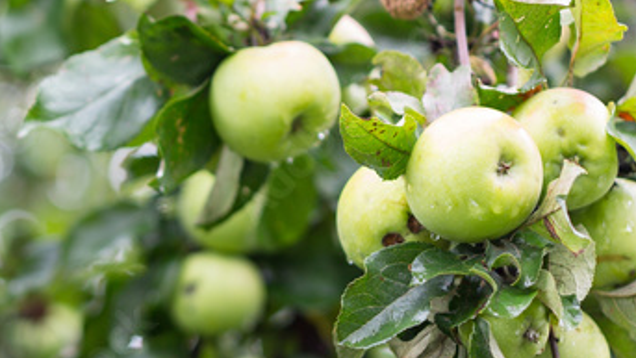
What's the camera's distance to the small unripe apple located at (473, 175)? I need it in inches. It's roughly 26.1 in from the lens.
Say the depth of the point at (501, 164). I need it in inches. It's 26.2 in away.
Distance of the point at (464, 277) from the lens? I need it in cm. 71.6 cm, roughly.
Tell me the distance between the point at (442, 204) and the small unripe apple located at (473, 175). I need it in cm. Looks like 2.0 cm.
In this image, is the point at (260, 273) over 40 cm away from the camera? Yep
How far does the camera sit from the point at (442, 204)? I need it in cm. Around 67.5 cm.
